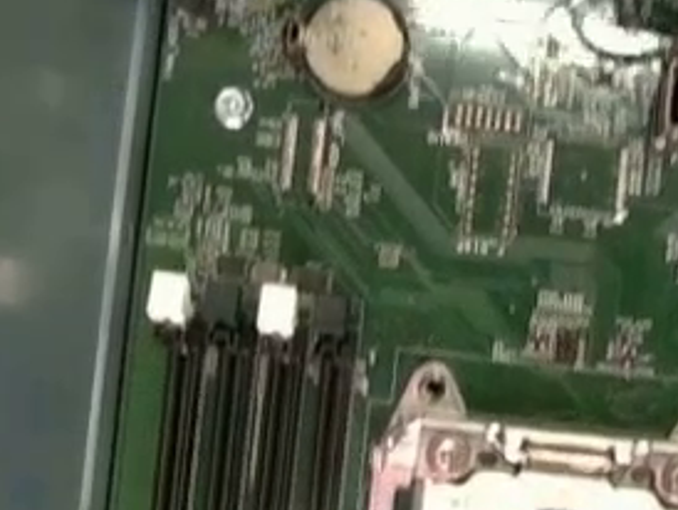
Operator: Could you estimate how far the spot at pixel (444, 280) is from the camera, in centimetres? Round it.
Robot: Close to 20 centimetres.
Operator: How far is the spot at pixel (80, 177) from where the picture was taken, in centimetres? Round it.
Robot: About 19 centimetres from the camera.
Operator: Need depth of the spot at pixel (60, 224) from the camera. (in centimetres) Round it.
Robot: Estimated at 18 centimetres.
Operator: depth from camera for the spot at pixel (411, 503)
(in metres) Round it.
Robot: It's 0.19 metres away.
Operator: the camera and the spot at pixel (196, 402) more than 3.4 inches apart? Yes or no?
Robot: yes
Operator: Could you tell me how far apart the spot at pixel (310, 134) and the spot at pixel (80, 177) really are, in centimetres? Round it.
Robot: Approximately 5 centimetres.
